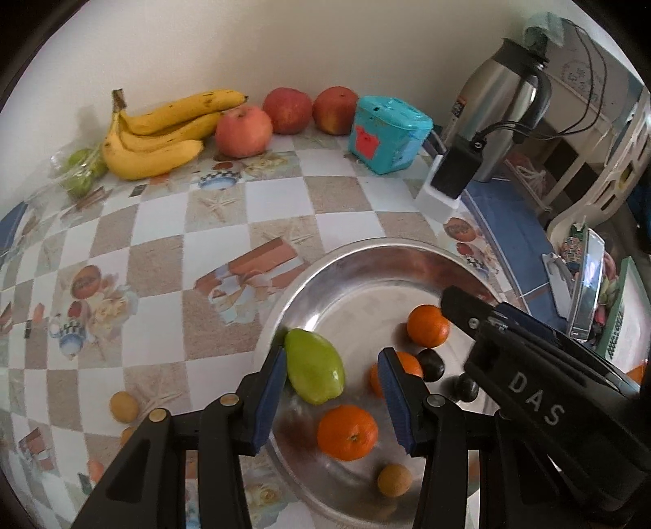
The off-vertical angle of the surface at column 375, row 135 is 3°.
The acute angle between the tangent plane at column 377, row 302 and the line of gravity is 83°.
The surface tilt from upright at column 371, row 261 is 34°.
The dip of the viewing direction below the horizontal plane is 58°.
